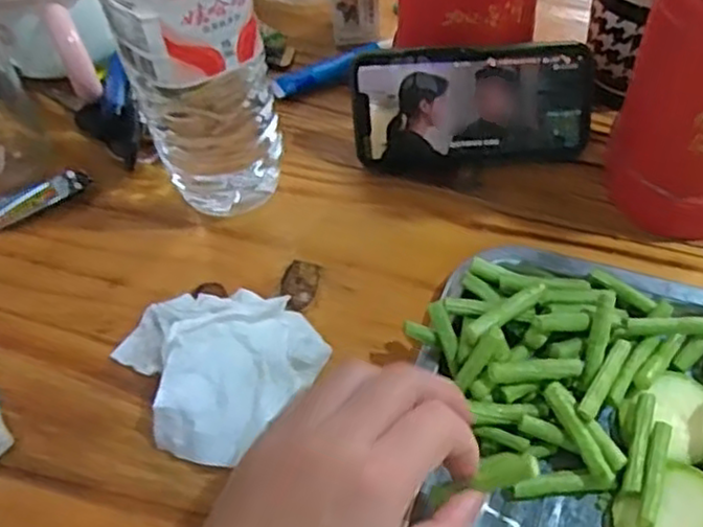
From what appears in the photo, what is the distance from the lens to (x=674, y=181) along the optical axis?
379 mm

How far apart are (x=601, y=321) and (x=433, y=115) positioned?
0.167 m

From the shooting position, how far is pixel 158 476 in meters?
0.359

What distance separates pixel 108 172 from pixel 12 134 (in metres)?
0.065

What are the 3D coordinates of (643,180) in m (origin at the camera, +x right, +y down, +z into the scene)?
(0.165, -0.047, 0.387)

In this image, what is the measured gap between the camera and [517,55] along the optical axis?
0.423 meters

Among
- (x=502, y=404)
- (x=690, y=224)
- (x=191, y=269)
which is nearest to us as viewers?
(x=502, y=404)

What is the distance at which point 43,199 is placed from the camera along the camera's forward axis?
1.554ft

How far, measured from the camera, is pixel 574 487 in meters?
0.329

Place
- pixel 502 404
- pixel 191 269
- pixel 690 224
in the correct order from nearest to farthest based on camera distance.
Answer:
pixel 502 404
pixel 690 224
pixel 191 269

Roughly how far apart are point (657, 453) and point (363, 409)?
0.468 ft

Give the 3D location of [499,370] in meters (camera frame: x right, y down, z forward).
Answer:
(0.072, 0.051, 0.343)

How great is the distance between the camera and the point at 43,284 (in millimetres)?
441

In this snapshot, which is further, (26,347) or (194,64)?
(26,347)

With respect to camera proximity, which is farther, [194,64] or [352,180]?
[352,180]

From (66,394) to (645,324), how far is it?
0.288m

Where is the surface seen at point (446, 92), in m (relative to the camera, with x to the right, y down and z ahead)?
(0.058, -0.103, 0.433)

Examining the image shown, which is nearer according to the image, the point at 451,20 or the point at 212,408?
the point at 212,408

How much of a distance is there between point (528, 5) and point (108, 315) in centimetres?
29.5

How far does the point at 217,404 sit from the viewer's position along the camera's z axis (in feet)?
1.190

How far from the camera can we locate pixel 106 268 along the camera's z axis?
448 millimetres

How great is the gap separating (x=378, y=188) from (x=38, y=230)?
19.8 centimetres

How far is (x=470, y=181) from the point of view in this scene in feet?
1.510
